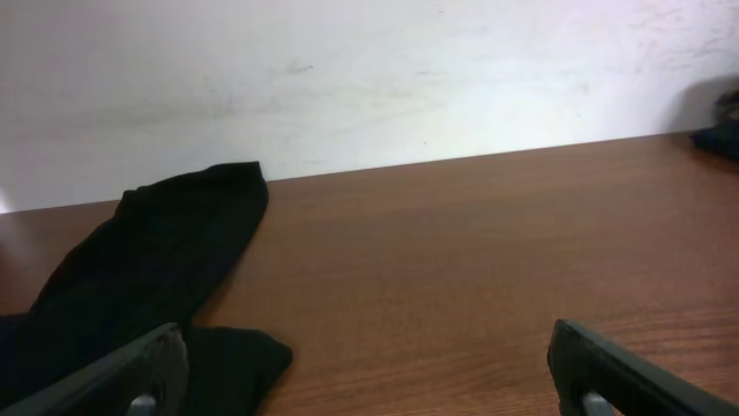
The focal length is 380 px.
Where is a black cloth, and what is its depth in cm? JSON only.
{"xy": [134, 279], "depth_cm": 40.0}
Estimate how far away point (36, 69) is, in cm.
51.3
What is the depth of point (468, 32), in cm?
54.6
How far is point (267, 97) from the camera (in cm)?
56.2
